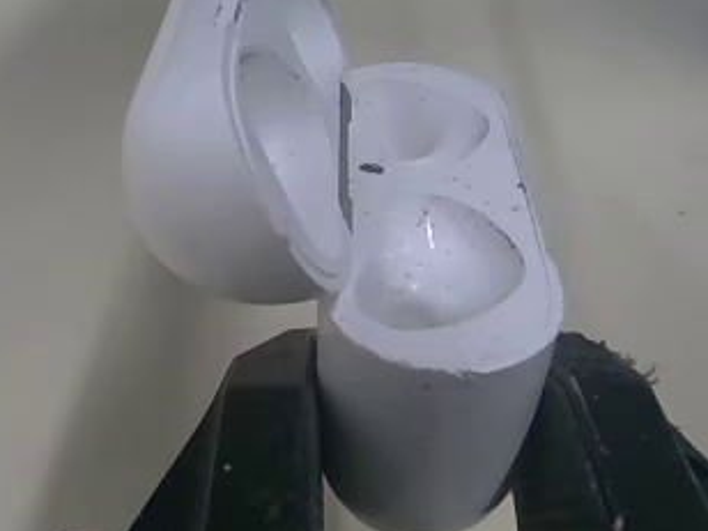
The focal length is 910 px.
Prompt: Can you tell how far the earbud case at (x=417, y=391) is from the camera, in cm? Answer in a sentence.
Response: The camera is separated from the earbud case at (x=417, y=391) by 7 cm.

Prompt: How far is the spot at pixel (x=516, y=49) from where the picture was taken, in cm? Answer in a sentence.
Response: The spot at pixel (x=516, y=49) has a depth from the camera of 29 cm.

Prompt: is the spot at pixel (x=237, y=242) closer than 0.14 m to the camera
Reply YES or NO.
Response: YES

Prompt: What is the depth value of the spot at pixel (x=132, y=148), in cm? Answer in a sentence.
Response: The estimated depth of the spot at pixel (x=132, y=148) from the camera is 8 cm.

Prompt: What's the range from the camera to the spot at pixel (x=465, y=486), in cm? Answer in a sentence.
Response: Relative to the camera, the spot at pixel (x=465, y=486) sits at a depth of 8 cm.

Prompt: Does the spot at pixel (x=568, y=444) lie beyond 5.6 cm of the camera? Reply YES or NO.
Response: YES

